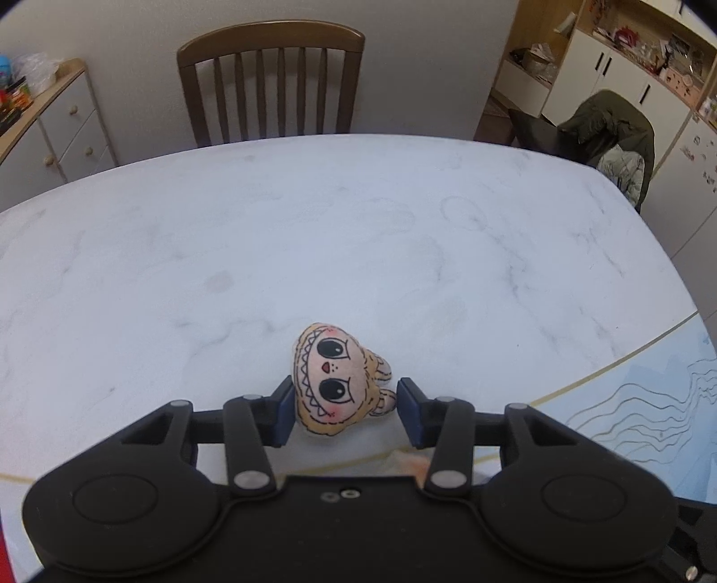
Along the viewing direction, how far away is the spot at x=379, y=424?
1. 3.9 in 2. 7.3 in
2. 7.3 in
For this image, is the spot at x=121, y=372 less than 10 in away from the camera?
1. Yes 2. No
1. Yes
Compute the depth difference, the spot at x=338, y=233 minus the spot at x=337, y=420.
1. 3.0 in 2. 4.8 in
2. 4.8 in
Can you tell if the spot at x=466, y=386 is more than 20 in away from the camera?
1. Yes 2. No
2. No
Which one's nearer, the spot at x=334, y=303 or the spot at x=356, y=466?
1. the spot at x=356, y=466 2. the spot at x=334, y=303
1. the spot at x=356, y=466
need distance the spot at x=337, y=420 to the spot at x=338, y=233
1. 23.7 in 2. 12.2 in 3. 6.3 in
3. 6.3 in
In the actual world, the spot at x=356, y=466 is how far from the spot at x=466, y=386?
1. 3.4 in 2. 1.9 in
1. 3.4 in
